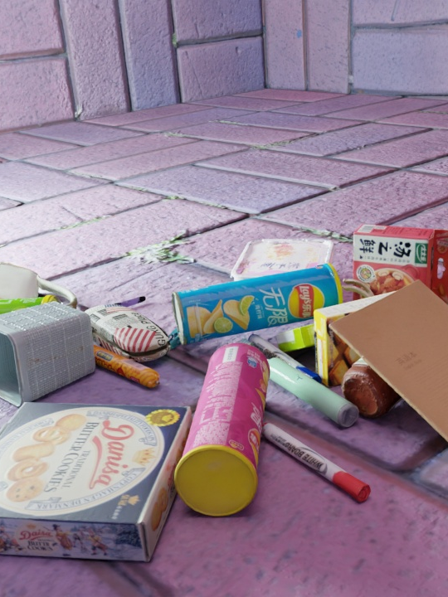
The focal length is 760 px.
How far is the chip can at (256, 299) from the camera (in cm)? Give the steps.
Edges: (174, 320), (341, 287)
Actual size parallel to the image plane ≈ 21.8 cm
Size in pixels = √((341 − 174)² + (320 − 287)²) = 170 px
Depth = focal length × actual size / size in pixels = 760 × 21.8 / 170 = 97.5 cm
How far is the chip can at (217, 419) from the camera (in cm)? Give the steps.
Edges: (232, 343), (212, 516)
Actual size parallel to the image plane ≈ 17.0 cm
Size in pixels = √((232 − 212)² + (516 − 343)²) = 174 px
Depth = focal length × actual size / size in pixels = 760 × 17.0 / 174 = 74.3 cm
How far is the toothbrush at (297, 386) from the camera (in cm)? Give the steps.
Edges: (249, 343), (355, 422)
Actual size parallel to the image plane ≈ 15.0 cm
Size in pixels = √((355 − 249)² + (422 − 343)²) = 132 px
Depth = focal length × actual size / size in pixels = 760 × 15.0 / 132 = 86.4 cm
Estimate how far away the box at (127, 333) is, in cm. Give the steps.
Edges: (85, 311), (169, 348)
Actual size parallel to the image plane ≈ 12.0 cm
Size in pixels = √((169 − 85)² + (348 − 311)²) = 92 px
Depth = focal length × actual size / size in pixels = 760 × 12.0 / 92 = 99.1 cm
